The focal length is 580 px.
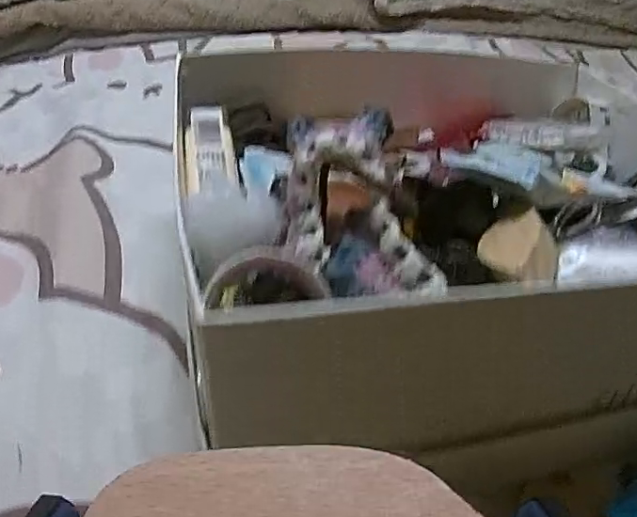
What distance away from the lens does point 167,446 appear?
245mm

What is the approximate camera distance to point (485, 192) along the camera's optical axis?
0.261 meters

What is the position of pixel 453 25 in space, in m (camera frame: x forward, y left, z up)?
(0.892, -0.225, 0.393)

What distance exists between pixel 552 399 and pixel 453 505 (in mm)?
118

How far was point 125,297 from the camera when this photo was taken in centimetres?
33.0

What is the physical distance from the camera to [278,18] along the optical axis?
2.708ft

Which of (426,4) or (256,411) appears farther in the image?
(426,4)

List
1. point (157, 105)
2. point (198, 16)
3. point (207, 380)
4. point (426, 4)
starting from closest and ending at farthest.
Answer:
point (207, 380) < point (157, 105) < point (198, 16) < point (426, 4)

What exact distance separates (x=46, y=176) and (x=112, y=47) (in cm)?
37.1

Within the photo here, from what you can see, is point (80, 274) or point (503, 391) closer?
point (503, 391)

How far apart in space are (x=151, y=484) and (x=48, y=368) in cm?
20.1

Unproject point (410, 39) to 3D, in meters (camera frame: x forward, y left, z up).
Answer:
(0.773, -0.131, 0.314)

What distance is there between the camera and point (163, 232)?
0.392 meters

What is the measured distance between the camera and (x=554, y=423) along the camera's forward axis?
20.9 cm

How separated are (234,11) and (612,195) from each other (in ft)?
2.265

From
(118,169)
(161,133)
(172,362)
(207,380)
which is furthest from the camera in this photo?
(161,133)

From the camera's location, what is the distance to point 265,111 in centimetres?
36.8

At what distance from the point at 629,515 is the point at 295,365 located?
16.8 centimetres

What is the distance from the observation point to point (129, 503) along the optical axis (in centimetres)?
10.4

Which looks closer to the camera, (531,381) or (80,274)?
(531,381)

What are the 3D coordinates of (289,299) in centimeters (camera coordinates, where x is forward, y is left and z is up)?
(18.6, 0.9, -1.3)

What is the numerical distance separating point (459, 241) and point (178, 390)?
0.153m

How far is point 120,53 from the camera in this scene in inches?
27.24
